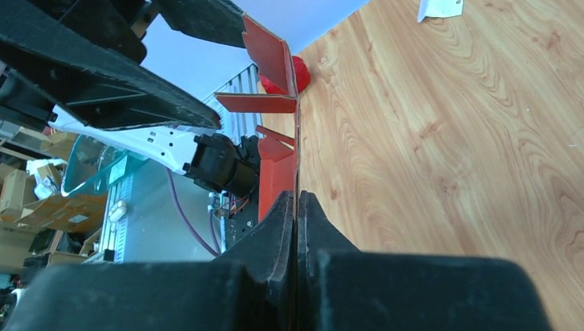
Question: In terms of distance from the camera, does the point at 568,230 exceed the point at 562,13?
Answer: no

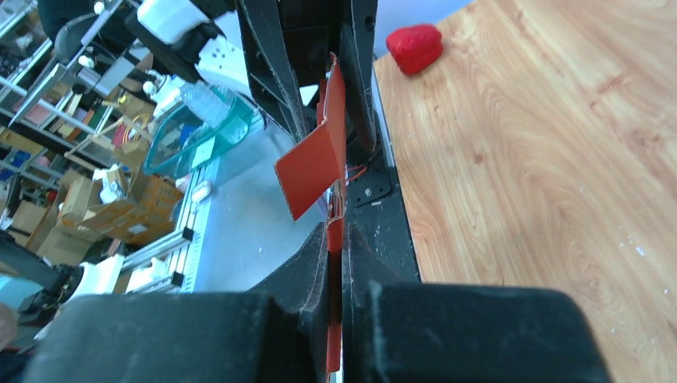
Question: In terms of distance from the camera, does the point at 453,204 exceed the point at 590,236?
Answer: yes

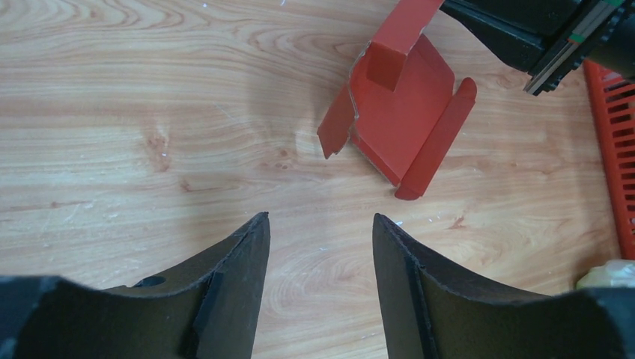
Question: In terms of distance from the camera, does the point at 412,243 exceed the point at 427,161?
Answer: no

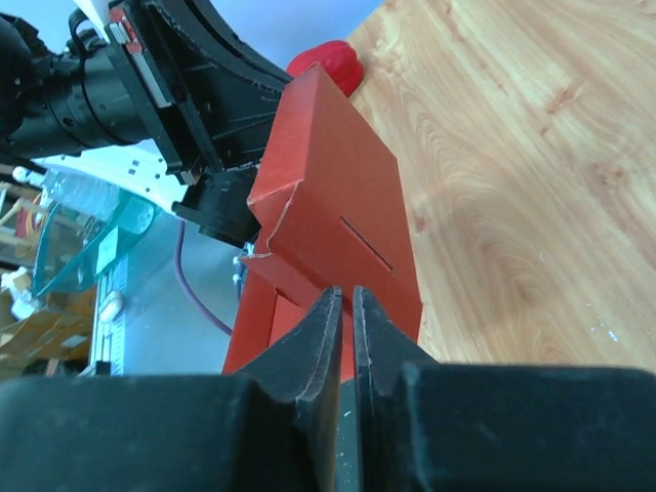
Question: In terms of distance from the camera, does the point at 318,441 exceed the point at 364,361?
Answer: no

